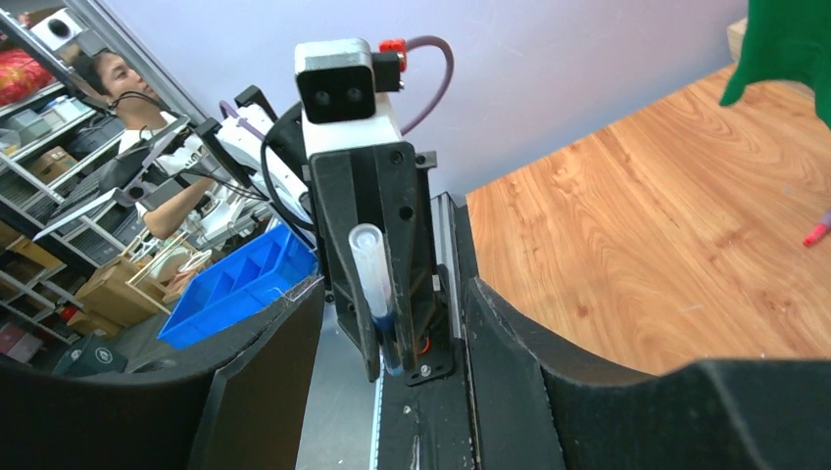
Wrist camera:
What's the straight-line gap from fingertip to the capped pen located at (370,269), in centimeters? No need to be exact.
~1 centimeter.

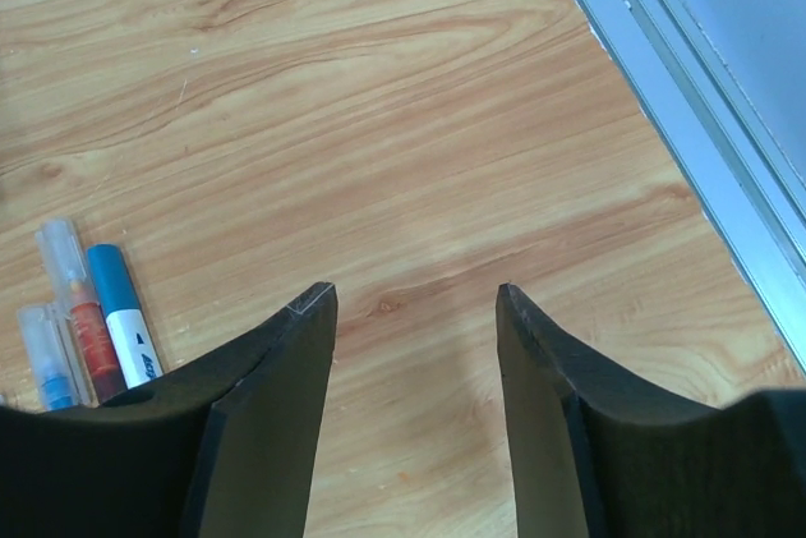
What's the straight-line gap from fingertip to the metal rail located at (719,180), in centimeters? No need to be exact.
~18 centimeters.

